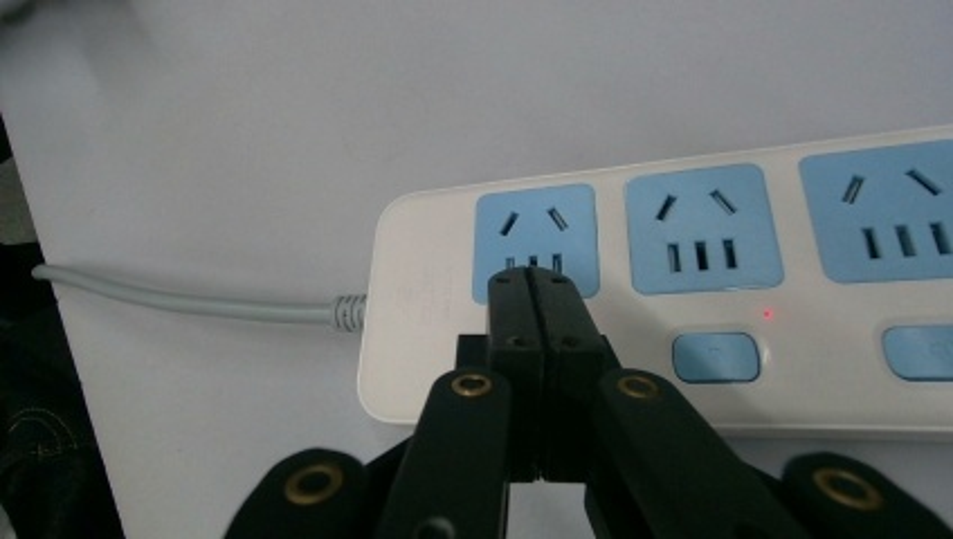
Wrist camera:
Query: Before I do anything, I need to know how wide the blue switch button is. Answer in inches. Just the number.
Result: 0.4
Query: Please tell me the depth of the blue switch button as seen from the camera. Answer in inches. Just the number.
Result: 4.3
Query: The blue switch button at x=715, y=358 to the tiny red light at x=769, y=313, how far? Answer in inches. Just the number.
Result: 0.6
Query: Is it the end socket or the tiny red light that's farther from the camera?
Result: end socket
